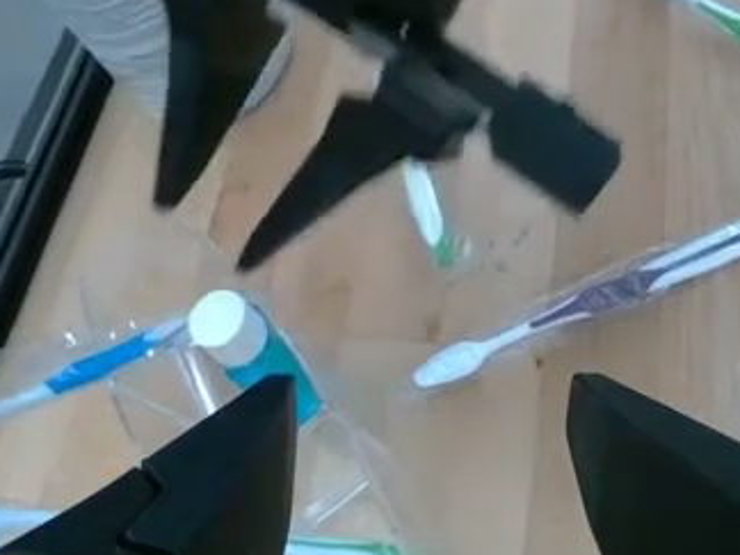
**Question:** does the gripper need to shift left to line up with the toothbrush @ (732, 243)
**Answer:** no

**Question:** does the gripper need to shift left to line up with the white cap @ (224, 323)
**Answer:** yes

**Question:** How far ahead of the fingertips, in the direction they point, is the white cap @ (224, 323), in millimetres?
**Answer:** Close to 142 mm.

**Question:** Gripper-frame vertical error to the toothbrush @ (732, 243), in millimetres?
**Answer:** It's 39 mm down.

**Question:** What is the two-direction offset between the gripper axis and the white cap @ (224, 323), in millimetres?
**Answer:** Go 58 mm left and 51 mm down.

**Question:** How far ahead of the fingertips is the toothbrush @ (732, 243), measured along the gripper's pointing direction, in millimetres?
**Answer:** 195 mm along the approach axis.

